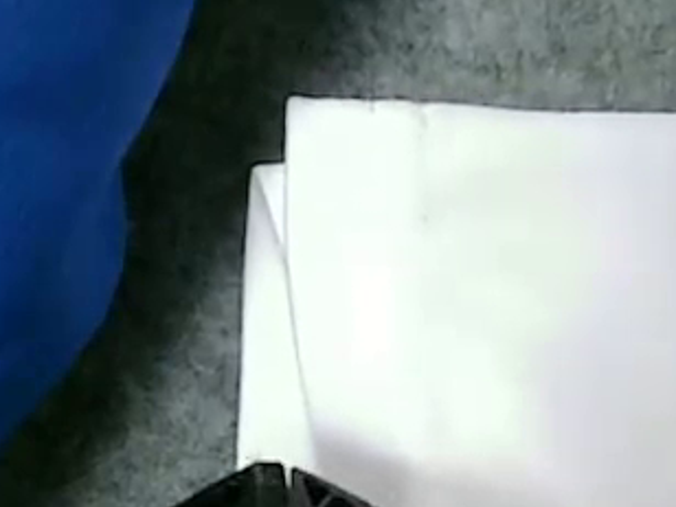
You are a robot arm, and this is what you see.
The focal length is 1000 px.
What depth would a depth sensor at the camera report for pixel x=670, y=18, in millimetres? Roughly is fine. 148
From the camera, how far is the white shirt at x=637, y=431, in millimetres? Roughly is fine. 138
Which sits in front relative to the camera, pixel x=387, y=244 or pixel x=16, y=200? pixel x=16, y=200
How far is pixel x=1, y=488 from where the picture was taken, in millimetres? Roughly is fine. 134
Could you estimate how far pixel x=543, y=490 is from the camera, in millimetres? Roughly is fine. 136
